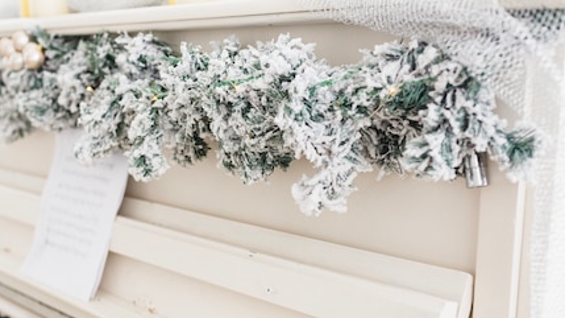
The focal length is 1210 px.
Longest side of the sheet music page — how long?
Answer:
About 24 cm
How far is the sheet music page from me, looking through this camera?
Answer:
About 185 cm
